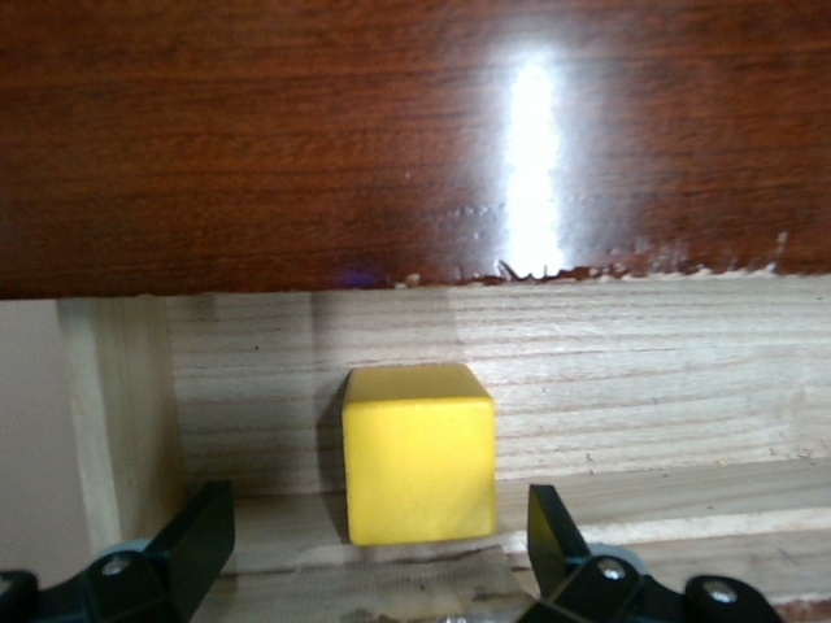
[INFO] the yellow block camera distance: 161mm
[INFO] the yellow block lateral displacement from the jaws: 11mm to the right
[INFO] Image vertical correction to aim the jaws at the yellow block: Up
